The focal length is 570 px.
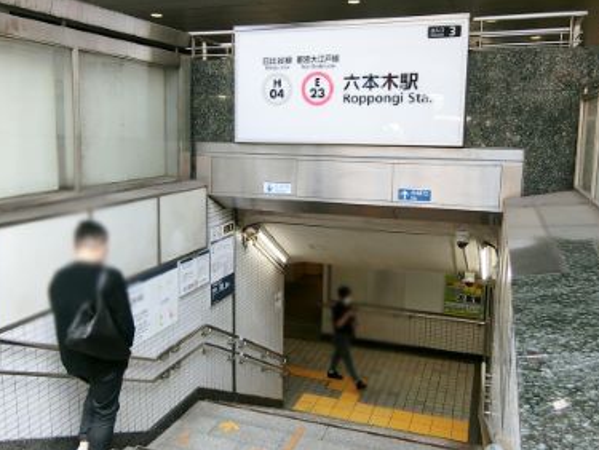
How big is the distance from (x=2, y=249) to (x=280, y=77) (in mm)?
5205

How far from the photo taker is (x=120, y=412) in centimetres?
476

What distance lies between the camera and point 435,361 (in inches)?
410

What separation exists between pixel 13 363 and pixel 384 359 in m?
7.81

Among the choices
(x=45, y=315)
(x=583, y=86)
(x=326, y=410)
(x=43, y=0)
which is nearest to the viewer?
(x=45, y=315)

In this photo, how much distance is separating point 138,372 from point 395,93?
3.34 m

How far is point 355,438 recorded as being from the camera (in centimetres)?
541

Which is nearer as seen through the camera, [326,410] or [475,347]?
[326,410]

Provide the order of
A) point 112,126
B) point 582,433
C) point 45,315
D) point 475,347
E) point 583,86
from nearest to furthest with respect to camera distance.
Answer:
point 45,315 → point 582,433 → point 112,126 → point 583,86 → point 475,347

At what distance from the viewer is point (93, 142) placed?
4.52ft

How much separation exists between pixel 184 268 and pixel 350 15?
5.84 meters

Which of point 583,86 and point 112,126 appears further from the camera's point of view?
point 583,86

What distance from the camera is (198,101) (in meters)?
5.85

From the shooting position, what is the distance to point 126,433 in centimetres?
485

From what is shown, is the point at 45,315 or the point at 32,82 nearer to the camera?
the point at 45,315

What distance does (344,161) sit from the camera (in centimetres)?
546

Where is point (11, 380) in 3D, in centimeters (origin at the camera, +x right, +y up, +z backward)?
(-184, -99, -363)

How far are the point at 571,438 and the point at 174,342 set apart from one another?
14.6 feet

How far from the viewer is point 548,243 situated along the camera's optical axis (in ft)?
10.8

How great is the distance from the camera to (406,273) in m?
10.7

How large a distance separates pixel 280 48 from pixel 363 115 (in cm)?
102

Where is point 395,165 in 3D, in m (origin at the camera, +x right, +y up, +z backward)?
(0.88, 0.56, -5.34)

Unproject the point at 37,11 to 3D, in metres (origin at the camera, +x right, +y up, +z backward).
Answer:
(-1.78, 1.45, -3.77)
